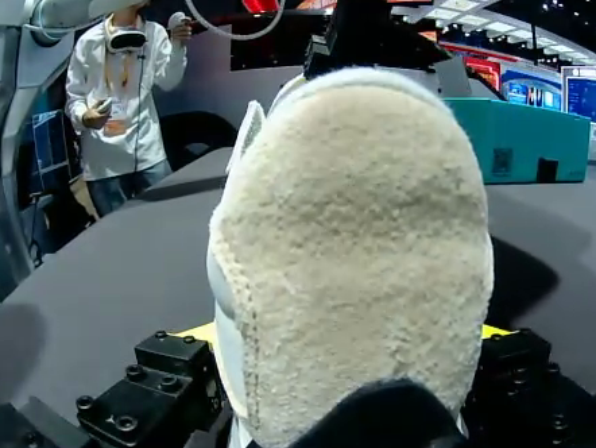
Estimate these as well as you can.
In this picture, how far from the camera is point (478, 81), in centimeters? 220.8 cm
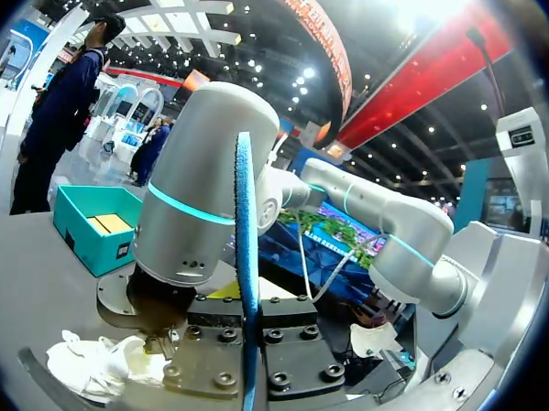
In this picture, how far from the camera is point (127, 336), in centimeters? 25.9 cm
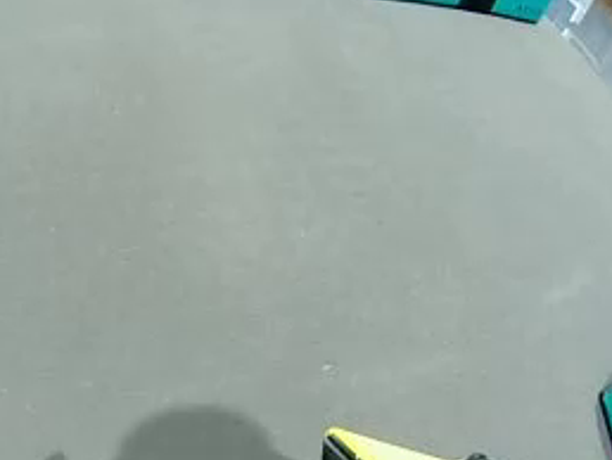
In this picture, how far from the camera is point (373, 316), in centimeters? 26.2 cm
